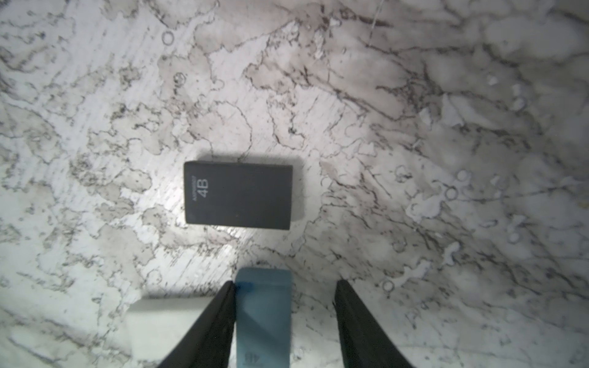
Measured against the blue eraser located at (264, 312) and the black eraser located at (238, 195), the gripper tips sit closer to the blue eraser.
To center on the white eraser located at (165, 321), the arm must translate left.
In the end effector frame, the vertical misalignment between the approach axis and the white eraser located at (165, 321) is 1.3 cm down.
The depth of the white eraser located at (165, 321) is 9.9 cm.
